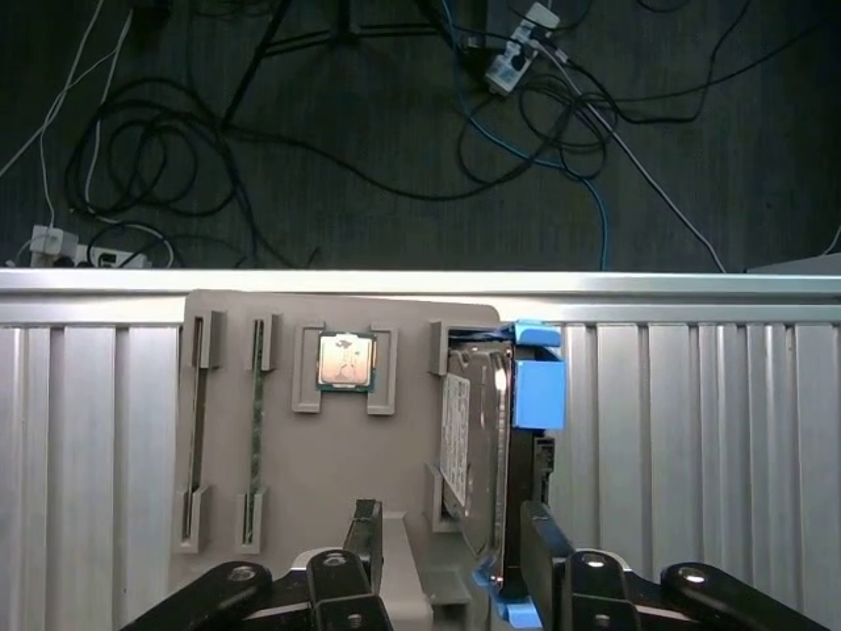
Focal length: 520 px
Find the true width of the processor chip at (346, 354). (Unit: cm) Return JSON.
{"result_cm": 3.5}
